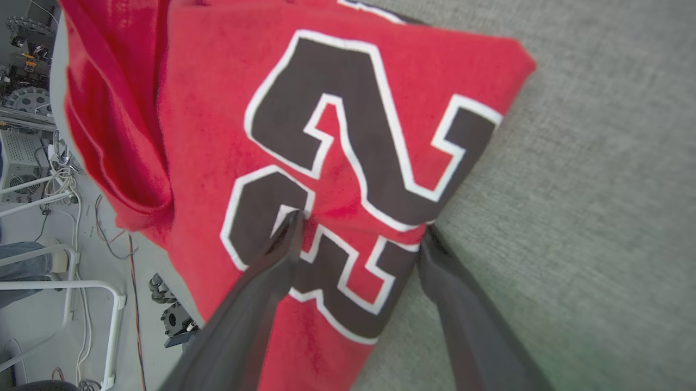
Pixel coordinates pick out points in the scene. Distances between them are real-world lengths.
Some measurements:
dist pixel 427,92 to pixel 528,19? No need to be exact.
Approximately 30 mm
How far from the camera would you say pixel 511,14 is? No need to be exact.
Approximately 68 mm
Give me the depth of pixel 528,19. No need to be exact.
Approximately 66 mm
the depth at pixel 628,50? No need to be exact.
Approximately 55 mm
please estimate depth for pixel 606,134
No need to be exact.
Approximately 61 mm
